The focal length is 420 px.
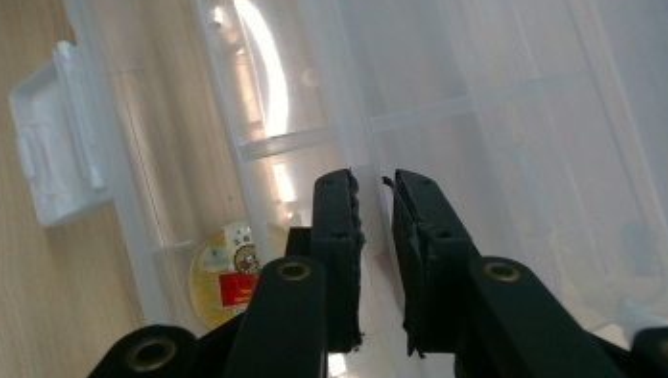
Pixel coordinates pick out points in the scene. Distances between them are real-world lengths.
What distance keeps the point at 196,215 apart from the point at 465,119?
17.6 cm

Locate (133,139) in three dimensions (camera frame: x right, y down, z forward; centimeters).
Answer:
(-12.6, -3.1, 26.0)

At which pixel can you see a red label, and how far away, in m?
(231,281), 0.238 m

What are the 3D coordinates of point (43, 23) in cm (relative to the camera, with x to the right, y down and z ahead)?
(-18.0, -10.2, 25.4)

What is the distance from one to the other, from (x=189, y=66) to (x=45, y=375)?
199mm

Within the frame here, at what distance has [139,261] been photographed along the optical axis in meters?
0.162

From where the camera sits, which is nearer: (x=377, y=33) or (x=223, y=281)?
(x=377, y=33)

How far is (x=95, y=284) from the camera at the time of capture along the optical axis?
24.1cm

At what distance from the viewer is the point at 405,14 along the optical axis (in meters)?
0.172

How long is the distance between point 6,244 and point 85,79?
0.419 feet

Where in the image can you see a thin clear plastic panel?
[333,64]

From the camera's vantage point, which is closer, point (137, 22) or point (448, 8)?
point (448, 8)

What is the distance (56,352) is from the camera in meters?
0.231

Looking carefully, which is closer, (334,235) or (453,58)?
(334,235)

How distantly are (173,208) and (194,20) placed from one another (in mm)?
131

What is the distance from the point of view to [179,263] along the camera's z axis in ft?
0.842

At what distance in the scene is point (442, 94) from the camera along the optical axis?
0.541 feet

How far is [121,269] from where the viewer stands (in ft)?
0.808

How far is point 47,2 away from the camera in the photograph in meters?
0.257
